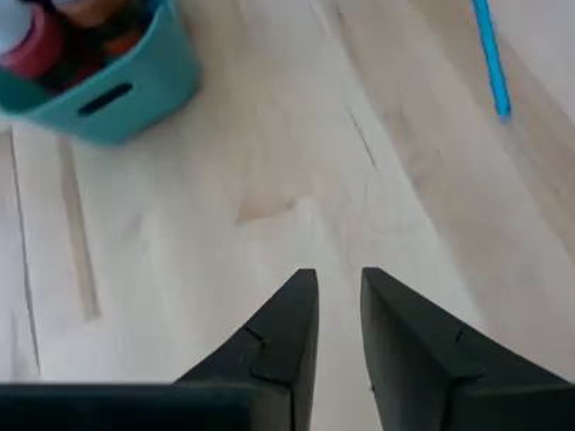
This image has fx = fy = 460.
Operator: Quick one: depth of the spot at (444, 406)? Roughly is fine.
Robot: 6 cm.
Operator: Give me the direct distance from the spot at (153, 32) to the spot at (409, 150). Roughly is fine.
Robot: 13 cm.
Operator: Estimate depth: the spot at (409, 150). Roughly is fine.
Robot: 22 cm.
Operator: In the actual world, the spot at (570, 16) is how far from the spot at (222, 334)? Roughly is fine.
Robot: 23 cm.
